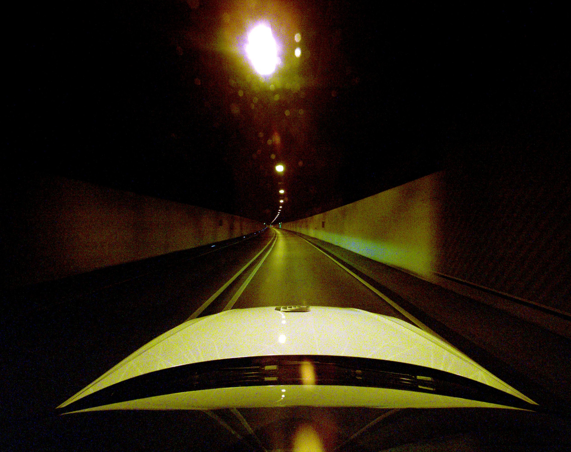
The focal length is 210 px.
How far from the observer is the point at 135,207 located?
8575 mm

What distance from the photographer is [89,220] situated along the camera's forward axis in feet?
21.7

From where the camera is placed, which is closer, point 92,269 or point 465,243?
point 465,243

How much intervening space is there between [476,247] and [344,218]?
9.27 meters

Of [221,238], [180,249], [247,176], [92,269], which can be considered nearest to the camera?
[92,269]

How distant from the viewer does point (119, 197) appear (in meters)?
7.70

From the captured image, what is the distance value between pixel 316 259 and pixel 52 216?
8.55 metres

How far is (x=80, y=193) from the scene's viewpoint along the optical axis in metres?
6.26

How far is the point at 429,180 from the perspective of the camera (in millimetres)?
5265

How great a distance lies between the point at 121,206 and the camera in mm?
7850

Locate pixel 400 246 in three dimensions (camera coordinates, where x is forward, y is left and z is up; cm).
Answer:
(650, -339, -66)

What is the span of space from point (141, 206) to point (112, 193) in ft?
4.95

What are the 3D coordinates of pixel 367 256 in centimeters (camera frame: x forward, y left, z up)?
(903, -332, -132)

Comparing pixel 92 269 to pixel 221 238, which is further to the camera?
pixel 221 238

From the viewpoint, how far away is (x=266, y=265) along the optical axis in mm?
8252

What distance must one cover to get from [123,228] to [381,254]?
9.56m

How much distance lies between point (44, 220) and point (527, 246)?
975 cm

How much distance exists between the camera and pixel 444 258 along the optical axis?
459 centimetres

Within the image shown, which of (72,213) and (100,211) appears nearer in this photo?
(72,213)

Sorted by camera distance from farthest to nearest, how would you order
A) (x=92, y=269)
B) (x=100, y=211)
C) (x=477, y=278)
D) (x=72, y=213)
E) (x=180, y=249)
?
(x=180, y=249)
(x=100, y=211)
(x=92, y=269)
(x=72, y=213)
(x=477, y=278)

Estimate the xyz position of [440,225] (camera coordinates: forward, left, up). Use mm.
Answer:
(4750, -3363, -11)

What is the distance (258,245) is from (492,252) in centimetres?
1475

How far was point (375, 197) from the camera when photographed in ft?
28.0
